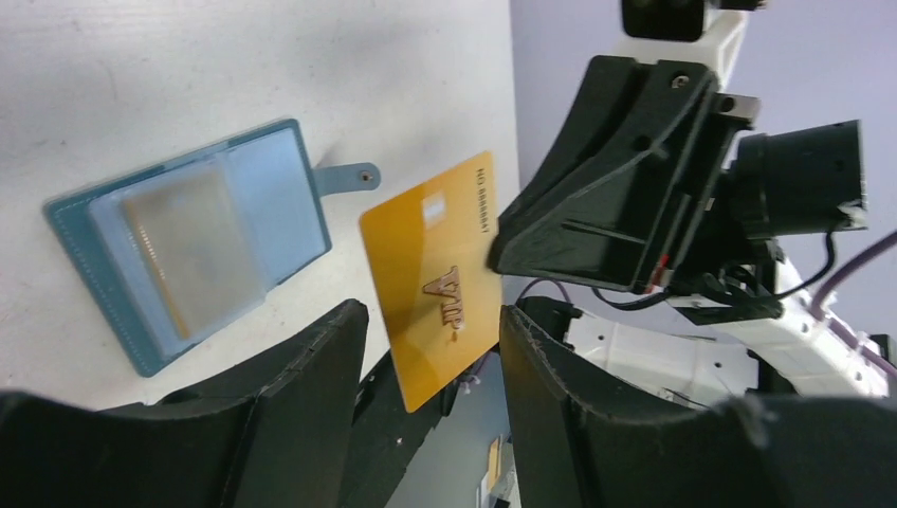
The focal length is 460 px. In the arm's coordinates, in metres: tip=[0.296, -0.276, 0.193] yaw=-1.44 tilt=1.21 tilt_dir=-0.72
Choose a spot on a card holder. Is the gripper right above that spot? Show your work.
Card holder: at (188, 235)
Where the gripper would land: (416, 309)
Offset right in the picture ≈ 0.035 m, ignoring height (the point only appears left of the landing spot because of the viewpoint)
Offset up in the picture ≈ 0.004 m
Picture right, in the arm's axes = (cos(yaw), sin(yaw)) = (cos(-1.44), sin(-1.44)) = (0.130, -0.991)
Picture up, in the arm's axes = (-sin(yaw), cos(yaw)) = (0.991, 0.130)
Move = offset right * picture right + offset up * picture up = 0.035 * (0.130, -0.991) + 0.004 * (0.991, 0.130) = (0.009, -0.034) m
Target = tip + move = (0.296, -0.276) + (0.009, -0.034) = (0.305, -0.310) m
Length of the move = sqrt(0.009^2 + (-0.034)^2) = 0.035 m
Lined up (within 0.02 m)? 0.035 >= 0.02, so no
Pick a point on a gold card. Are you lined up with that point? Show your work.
Gold card: at (427, 232)
Where the gripper would land: (416, 309)
Offset right in the picture ≈ 0.000 m
Offset up in the picture ≈ 0.025 m
Picture right, in the arm's axes = (cos(yaw), sin(yaw)) = (cos(-1.44), sin(-1.44)) = (0.130, -0.991)
Picture up, in the arm's axes = (-sin(yaw), cos(yaw)) = (0.991, 0.130)
Move = offset right * picture right + offset up * picture up = 0.000 * (0.130, -0.991) + 0.025 * (0.991, 0.130) = (0.025, 0.003) m
Target = tip + move = (0.296, -0.276) + (0.025, 0.003) = (0.321, -0.273) m
Length of the move = sqrt(0.025^2 + 0.003^2) = 0.025 m
Lined up (within 0.02 m)? 0.025 >= 0.02, so no
